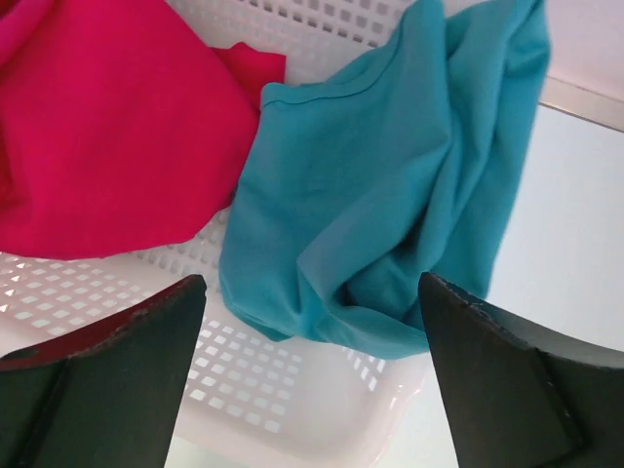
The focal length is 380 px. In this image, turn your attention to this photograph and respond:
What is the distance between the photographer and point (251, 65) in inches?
10.69

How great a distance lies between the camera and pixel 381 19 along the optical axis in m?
0.26

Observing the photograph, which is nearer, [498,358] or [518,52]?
[498,358]

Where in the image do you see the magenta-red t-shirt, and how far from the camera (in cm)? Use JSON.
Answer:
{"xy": [107, 127], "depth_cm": 23.8}

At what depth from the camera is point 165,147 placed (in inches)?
9.67

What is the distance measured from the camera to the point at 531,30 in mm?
168

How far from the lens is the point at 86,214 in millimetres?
237

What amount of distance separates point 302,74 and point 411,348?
0.22 m

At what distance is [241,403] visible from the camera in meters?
0.20

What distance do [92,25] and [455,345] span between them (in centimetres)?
27.0

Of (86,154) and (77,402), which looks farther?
(86,154)

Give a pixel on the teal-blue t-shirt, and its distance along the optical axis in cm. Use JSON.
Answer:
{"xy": [390, 175], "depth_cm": 17.3}

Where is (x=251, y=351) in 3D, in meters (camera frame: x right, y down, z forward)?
(-0.043, 0.076, 0.253)

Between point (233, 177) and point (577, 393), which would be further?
point (233, 177)

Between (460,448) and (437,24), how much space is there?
0.617 feet

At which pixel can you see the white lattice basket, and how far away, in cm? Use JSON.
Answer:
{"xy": [255, 413], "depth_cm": 19.9}

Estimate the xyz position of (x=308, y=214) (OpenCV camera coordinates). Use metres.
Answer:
(-0.004, -0.013, 0.230)

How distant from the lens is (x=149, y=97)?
0.797 ft

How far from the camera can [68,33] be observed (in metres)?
0.23

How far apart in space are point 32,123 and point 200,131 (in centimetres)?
9.7
